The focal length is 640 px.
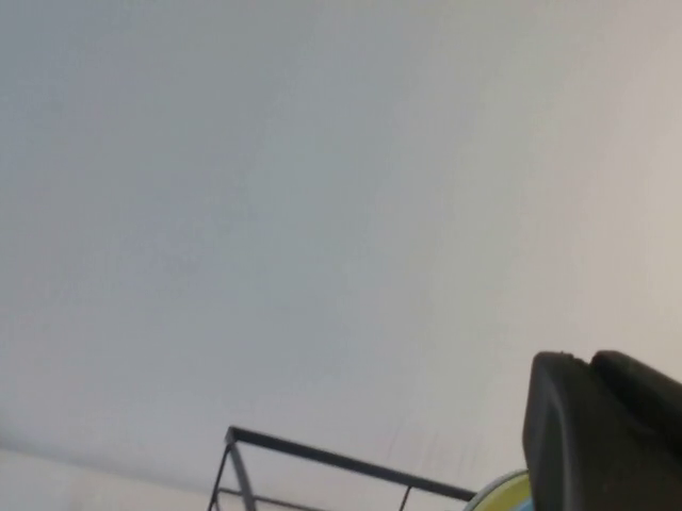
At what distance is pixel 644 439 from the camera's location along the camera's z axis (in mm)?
81

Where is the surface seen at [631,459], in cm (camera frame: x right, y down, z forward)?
(3.4, 2.2, 7.5)

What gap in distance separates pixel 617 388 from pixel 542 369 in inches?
0.49

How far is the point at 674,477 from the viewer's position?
7.0cm

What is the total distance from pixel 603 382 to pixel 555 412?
12mm

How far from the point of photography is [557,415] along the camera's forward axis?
91 millimetres

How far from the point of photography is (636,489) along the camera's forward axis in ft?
0.220

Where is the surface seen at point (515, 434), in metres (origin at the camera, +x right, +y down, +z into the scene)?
(0.174, 0.164, 0.624)

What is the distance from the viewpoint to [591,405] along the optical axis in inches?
3.55

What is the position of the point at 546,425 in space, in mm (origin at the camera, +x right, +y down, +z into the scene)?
(32, 25, 99)

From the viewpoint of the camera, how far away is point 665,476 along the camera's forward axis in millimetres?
70

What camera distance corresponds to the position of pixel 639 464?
0.241 ft

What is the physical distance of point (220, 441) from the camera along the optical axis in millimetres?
611

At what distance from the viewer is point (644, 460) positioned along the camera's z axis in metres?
0.075
